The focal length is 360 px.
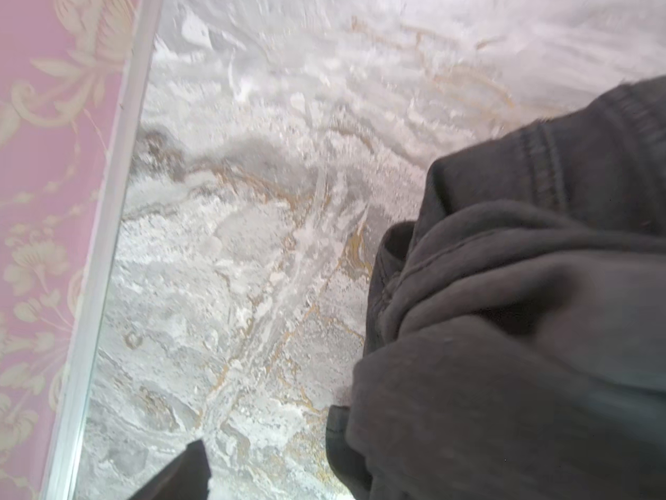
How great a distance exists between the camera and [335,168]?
26.8 centimetres

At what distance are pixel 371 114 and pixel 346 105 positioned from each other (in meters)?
0.021

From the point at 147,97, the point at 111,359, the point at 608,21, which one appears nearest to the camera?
the point at 608,21

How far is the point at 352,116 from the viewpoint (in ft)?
0.891

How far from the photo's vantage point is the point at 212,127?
0.985ft

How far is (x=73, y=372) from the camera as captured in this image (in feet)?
1.035

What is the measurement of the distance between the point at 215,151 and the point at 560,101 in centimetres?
25.9

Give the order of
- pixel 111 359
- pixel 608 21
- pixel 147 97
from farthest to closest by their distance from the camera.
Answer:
pixel 147 97 > pixel 111 359 > pixel 608 21

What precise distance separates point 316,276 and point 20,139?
250 mm

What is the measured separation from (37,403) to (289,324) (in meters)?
0.240

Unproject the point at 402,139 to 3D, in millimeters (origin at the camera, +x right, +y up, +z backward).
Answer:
(52, 76, -259)

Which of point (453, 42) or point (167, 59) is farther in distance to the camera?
point (167, 59)

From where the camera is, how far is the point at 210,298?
27.8cm

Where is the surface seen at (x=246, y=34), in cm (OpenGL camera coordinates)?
(-6.7, 16.3, -30.6)

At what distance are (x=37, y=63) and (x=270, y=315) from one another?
263mm

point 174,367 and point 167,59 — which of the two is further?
point 167,59

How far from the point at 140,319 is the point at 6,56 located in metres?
0.202

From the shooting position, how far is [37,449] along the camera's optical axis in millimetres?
337

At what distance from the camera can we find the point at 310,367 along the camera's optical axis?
0.250m

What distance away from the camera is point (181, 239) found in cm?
29.2

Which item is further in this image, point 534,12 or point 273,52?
point 273,52

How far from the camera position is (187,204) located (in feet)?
0.967

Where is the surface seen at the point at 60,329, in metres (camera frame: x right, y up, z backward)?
(-0.236, -0.066, -0.349)
